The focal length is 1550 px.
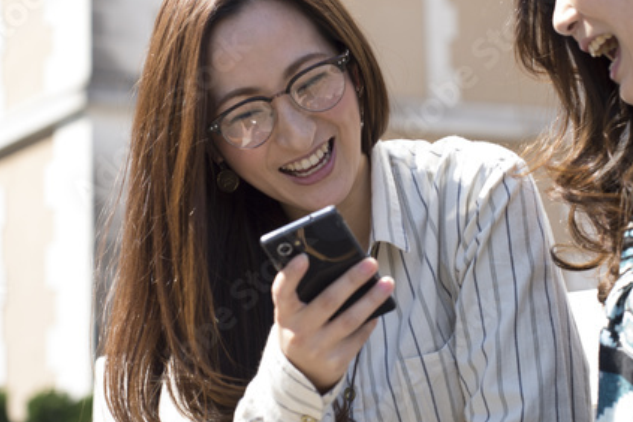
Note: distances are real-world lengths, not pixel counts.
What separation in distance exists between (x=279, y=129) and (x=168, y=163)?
0.71ft

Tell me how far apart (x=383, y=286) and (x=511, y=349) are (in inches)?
10.1

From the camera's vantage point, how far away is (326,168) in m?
2.66

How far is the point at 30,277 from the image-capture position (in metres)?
11.5

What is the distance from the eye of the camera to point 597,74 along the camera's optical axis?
8.51ft

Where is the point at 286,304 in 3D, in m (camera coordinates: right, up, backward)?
(-0.04, -0.14, -2.32)

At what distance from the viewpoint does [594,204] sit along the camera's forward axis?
255 centimetres

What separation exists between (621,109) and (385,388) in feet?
1.98

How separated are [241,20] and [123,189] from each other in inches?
18.6

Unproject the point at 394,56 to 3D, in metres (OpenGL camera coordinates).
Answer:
(0.59, 1.17, -11.66)

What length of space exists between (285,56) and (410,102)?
8.91 meters

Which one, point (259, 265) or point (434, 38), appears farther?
point (434, 38)

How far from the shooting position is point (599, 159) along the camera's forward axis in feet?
8.45

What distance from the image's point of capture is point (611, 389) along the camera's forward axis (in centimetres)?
222

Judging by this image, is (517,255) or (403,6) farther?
(403,6)

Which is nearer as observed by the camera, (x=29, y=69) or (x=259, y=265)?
(x=259, y=265)

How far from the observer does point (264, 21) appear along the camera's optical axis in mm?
2668

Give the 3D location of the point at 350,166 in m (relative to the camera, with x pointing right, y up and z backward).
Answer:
(0.06, 0.08, -2.66)

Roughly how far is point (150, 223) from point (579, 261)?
0.75 metres

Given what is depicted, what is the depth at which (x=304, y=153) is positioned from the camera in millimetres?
2628

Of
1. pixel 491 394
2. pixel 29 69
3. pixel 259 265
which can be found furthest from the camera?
pixel 29 69

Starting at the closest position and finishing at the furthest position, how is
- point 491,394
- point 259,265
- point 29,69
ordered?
1. point 491,394
2. point 259,265
3. point 29,69

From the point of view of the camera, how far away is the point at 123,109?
10.7 meters
